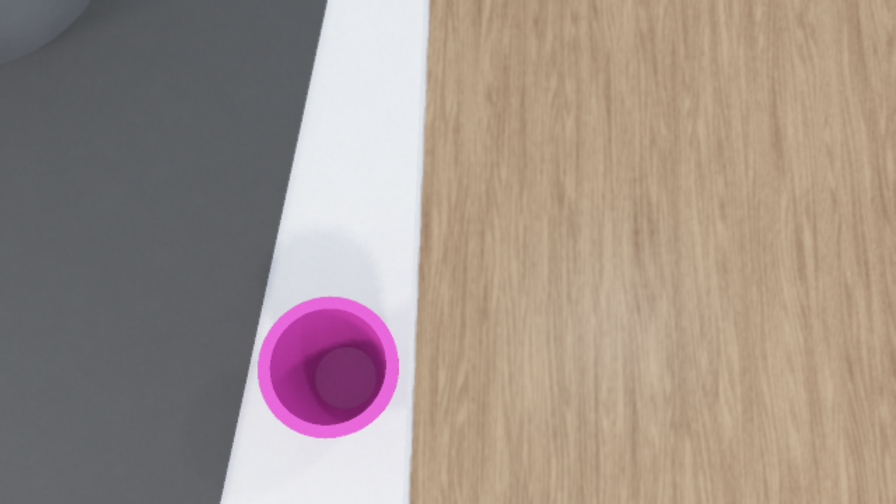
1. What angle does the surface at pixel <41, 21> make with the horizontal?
76°
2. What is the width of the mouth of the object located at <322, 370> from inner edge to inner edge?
4.3 cm
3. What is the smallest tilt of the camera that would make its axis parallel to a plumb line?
14°
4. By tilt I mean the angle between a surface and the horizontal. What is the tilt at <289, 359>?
82°
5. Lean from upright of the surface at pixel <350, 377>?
90°
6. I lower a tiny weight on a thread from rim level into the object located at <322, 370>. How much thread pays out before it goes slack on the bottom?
5.6 cm
